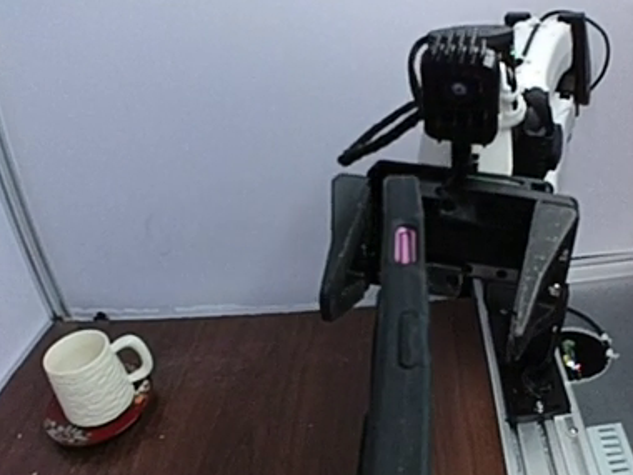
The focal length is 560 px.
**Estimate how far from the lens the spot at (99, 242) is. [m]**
0.899

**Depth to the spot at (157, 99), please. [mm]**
767

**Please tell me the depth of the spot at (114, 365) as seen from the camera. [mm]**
652

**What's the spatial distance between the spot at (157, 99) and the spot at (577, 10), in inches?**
23.0

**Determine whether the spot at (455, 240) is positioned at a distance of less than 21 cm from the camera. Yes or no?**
no

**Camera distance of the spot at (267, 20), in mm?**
694

